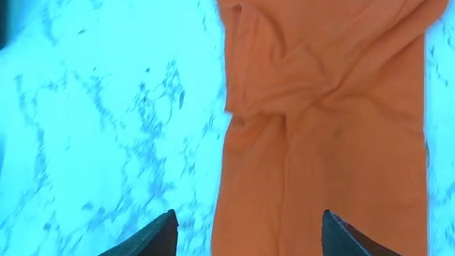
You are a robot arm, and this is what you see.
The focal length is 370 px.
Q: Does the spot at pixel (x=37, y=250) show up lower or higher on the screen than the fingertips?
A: Lower.
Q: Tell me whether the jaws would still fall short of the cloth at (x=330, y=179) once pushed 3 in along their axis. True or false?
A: True.
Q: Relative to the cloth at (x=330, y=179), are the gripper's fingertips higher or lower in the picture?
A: Lower.
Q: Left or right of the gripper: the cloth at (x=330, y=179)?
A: Right.
